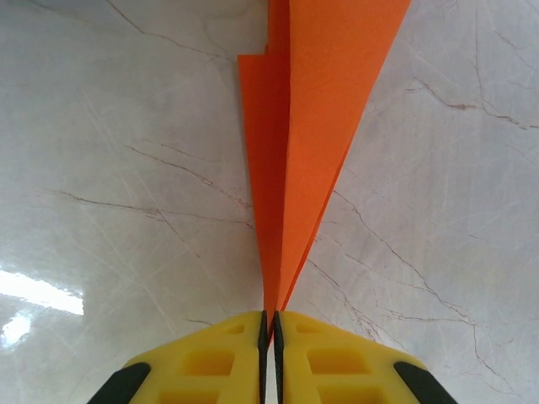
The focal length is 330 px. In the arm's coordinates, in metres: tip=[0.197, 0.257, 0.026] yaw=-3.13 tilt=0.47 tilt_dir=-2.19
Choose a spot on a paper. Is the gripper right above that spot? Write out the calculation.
Paper: at (312, 126)
Where the gripper would land: (255, 305)
Error right in the image: about 0.018 m
Error up in the image: about 0.058 m
Image right, in the arm's axes = (cos(yaw), sin(yaw)) = (cos(-3.13), sin(-3.13)) = (-1.000, -0.012)
Image up, in the arm's axes = (-sin(yaw), cos(yaw)) = (0.012, -1.000)
Move = error right * image right + error up * image up = 0.018 * (-1.000, -0.012) + 0.058 * (0.012, -1.000) = (-0.017, -0.058) m
New position = tip + move = (0.197, 0.257) + (-0.017, -0.058) = (0.180, 0.199) m
Length of the move = sqrt((-0.017)^2 + (-0.058)^2) = 0.060 m
Lined up (within 0.02 m)? 0.060 >= 0.02, so no
